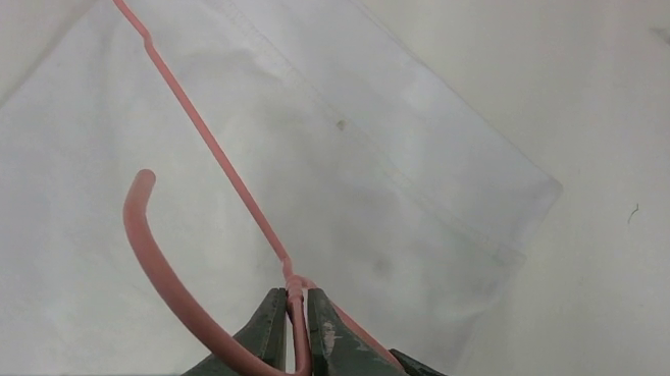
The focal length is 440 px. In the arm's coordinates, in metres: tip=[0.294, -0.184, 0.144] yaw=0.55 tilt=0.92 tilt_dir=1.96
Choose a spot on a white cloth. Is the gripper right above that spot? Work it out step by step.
White cloth: pixel (405, 201)
Going straight down, the gripper lands at: (255, 277)
Gap right in the image ≈ 0.102 m
Gap up in the image ≈ 0.049 m
Image right, in the arm's axes = (cos(yaw), sin(yaw)) = (cos(0.55), sin(0.55)) = (0.853, 0.523)
Image up, in the arm's axes = (-sin(yaw), cos(yaw)) = (-0.523, 0.853)
Move = gap right * image right + gap up * image up = 0.102 * (0.853, 0.523) + 0.049 * (-0.523, 0.853) = (0.061, 0.095) m
New position = tip + move = (0.294, -0.184) + (0.061, 0.095) = (0.355, -0.089) m
Length of the move = sqrt(0.061^2 + 0.095^2) = 0.113 m
Lined up (within 0.02 m)? 0.113 >= 0.02, so no
